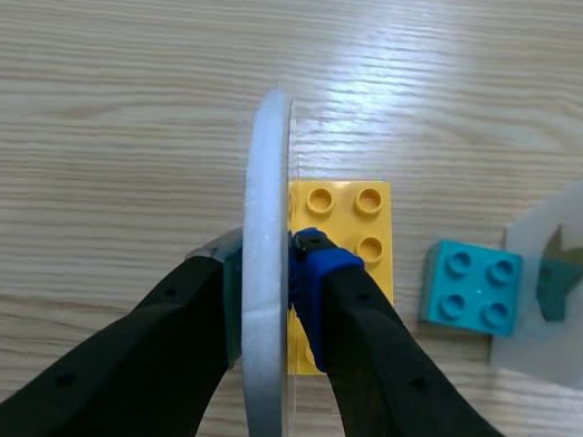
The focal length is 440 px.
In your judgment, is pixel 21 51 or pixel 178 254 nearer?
pixel 178 254

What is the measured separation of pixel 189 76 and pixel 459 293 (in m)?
0.155

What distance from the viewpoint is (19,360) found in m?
0.183

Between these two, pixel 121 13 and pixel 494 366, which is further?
pixel 121 13

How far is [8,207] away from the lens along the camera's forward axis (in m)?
0.196

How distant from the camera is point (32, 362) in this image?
18.2 centimetres

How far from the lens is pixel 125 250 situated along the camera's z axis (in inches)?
7.58

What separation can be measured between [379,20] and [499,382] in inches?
7.09

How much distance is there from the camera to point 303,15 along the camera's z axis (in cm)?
21.8

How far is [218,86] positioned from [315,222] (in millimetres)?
94

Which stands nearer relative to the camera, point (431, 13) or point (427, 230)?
point (427, 230)

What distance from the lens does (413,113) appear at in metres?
0.207

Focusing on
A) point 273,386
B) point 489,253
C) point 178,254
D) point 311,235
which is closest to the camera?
point 273,386

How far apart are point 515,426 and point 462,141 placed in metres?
0.129

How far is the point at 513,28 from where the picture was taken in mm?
218

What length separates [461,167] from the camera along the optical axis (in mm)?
201

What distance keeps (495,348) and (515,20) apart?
0.165m

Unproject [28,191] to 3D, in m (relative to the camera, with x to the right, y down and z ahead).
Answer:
(-0.115, -0.012, 0.198)

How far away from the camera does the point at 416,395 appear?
0.193 feet

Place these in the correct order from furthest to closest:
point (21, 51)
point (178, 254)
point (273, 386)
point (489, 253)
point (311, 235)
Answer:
point (21, 51)
point (178, 254)
point (489, 253)
point (311, 235)
point (273, 386)

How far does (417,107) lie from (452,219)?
5.7 cm

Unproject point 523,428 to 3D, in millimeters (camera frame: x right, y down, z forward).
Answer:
(99, 90, 176)

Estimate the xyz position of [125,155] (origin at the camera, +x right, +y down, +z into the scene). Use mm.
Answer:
(-74, -28, 202)
